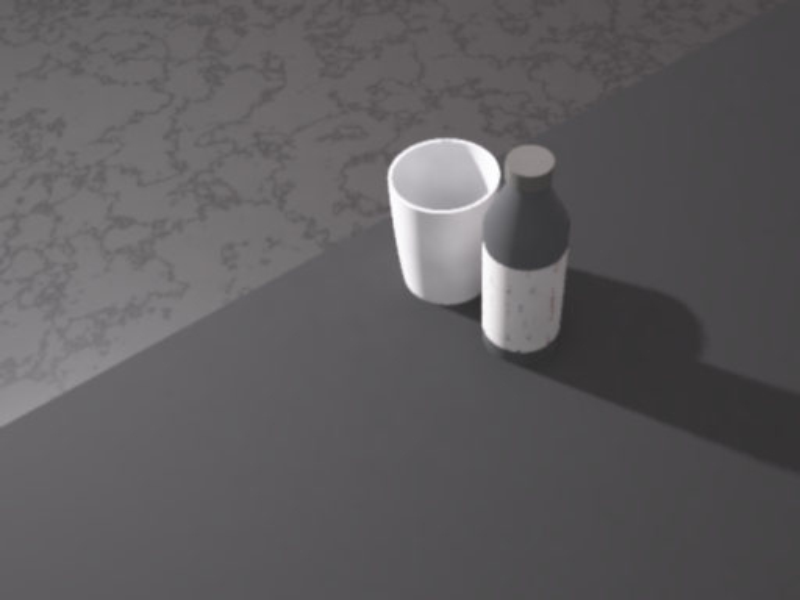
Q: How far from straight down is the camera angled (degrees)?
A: 41 degrees
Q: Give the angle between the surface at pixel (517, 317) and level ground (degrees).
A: 90 degrees
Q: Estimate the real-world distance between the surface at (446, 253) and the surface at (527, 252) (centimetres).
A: 9.7 centimetres
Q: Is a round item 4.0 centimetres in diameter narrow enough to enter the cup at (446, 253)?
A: yes
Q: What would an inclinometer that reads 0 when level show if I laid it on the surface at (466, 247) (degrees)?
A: 88 degrees
